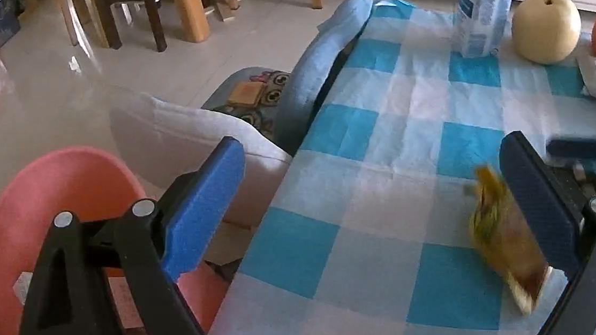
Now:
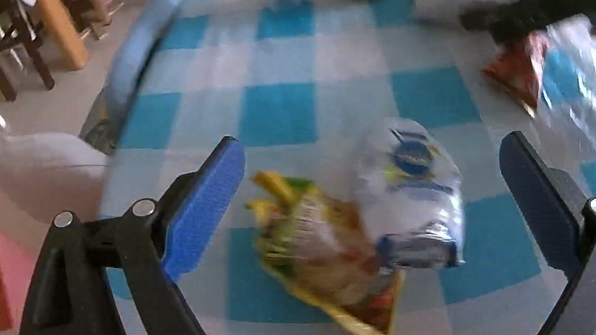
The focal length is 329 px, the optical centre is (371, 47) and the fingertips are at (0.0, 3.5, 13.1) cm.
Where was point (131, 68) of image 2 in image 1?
[321, 75]
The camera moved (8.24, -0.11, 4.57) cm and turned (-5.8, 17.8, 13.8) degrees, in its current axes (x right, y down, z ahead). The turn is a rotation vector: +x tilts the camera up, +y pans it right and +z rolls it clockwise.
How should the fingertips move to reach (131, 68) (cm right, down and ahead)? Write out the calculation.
Match in image 1: (321, 75)
Lens distortion: too large to triangulate
Depth by eye ≈ 25.0 cm
Right of the camera ≈ -22.5 cm
Down from the camera ≈ 2.0 cm
Offset = (right, down, depth) - fingertips = (-22.5, 2.0, 25.0) - (0.0, 3.5, 13.1) = (-22.5, -1.5, 11.9) cm
Would closing now pinch that exact spot? no
